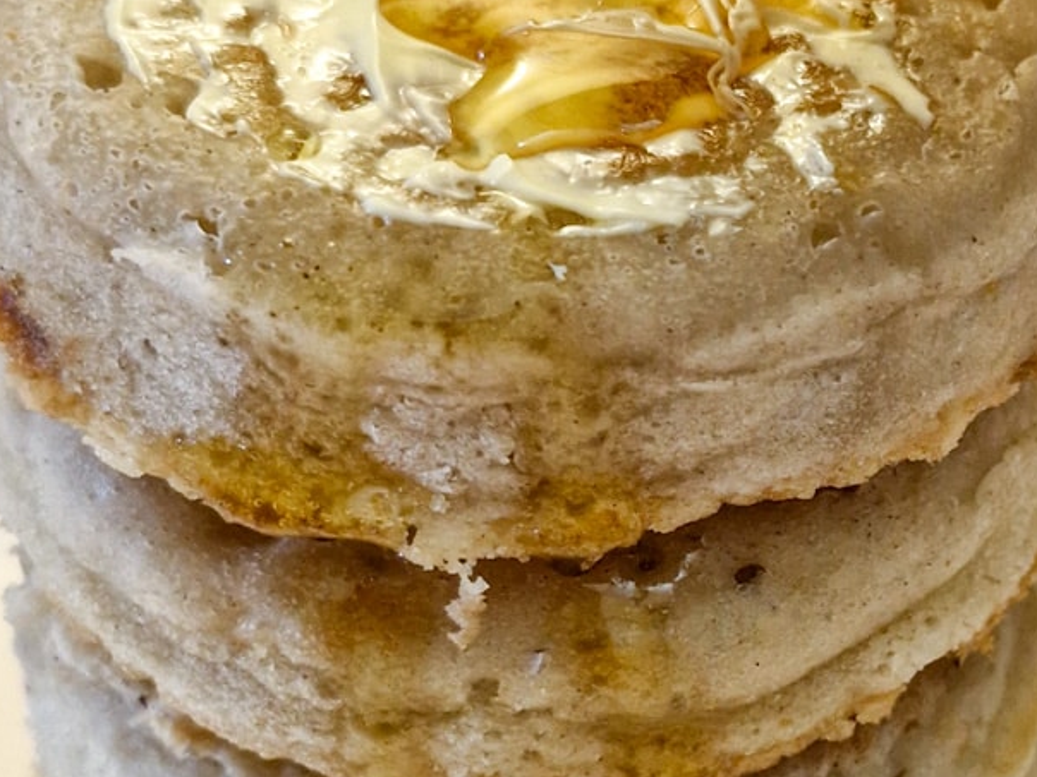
How far apart are the stack of crumpets at pixel <531, 530> and the melted butter at pixel <569, 33> in real space, point to point? No need to be exact.
=> Roughly 0.04 m in a straight line.
